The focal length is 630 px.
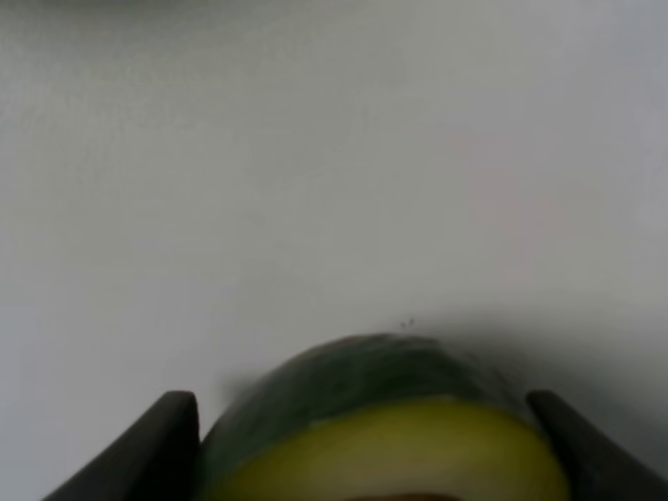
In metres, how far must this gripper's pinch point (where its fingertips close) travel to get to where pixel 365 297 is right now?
0.023

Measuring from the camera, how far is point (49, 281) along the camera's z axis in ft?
0.410

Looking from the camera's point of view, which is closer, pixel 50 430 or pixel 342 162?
pixel 342 162

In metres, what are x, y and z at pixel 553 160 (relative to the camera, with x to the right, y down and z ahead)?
(0.039, -0.017, 0.112)

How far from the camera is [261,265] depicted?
0.122 metres

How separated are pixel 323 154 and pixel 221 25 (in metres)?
0.027

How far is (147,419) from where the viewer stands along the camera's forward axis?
113 millimetres

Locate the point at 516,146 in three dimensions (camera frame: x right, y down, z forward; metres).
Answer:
(0.033, -0.019, 0.112)

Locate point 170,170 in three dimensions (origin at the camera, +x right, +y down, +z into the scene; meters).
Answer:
(-0.029, -0.015, 0.115)

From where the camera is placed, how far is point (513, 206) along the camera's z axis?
116 mm

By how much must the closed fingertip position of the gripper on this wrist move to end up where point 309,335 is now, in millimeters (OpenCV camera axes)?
(-9, -14, 8)

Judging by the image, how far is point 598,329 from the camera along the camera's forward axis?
0.126 metres

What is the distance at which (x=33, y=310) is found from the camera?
12.8 cm

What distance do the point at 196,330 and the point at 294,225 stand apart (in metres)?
0.030

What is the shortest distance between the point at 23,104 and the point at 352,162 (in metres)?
0.058

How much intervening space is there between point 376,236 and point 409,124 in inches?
0.86

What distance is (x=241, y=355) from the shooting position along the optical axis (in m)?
0.129

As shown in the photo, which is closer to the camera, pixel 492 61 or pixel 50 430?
pixel 492 61

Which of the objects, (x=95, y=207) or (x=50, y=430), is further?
(x=50, y=430)

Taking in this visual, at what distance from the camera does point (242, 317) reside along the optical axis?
0.414 ft

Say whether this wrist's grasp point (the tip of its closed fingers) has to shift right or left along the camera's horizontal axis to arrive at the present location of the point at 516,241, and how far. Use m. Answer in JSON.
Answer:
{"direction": "right", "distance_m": 0.030}

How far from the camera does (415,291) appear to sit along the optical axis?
12.4 centimetres

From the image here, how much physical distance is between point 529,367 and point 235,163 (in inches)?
2.84
